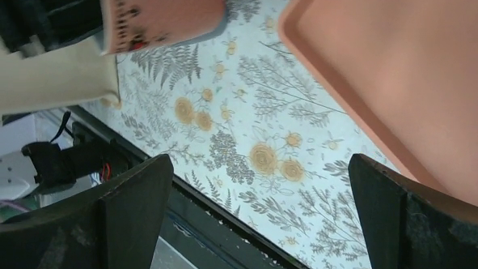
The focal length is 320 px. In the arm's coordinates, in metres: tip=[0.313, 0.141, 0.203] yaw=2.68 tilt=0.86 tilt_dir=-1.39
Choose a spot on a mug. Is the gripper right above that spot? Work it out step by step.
Mug: at (160, 1)
Spot straight below the gripper: (367, 109)
Offset right in the image ≈ -0.093 m
Offset up in the image ≈ 0.084 m
Image right, in the arm's axes = (cos(yaw), sin(yaw)) = (cos(2.68), sin(2.68)) = (-0.895, 0.445)
Image up, in the arm's axes = (-sin(yaw), cos(yaw)) = (-0.445, -0.895)
Move = offset right × image right + offset up × image up = -0.093 × (-0.895, 0.445) + 0.084 × (-0.445, -0.895) = (0.046, -0.117) m
New position = tip + move = (0.313, 0.141) + (0.046, -0.117) = (0.359, 0.024) m
Distance to move = √(0.046² + (-0.117)²) = 0.126 m
Lined up (within 0.02 m)? 0.126 ≥ 0.02, so no
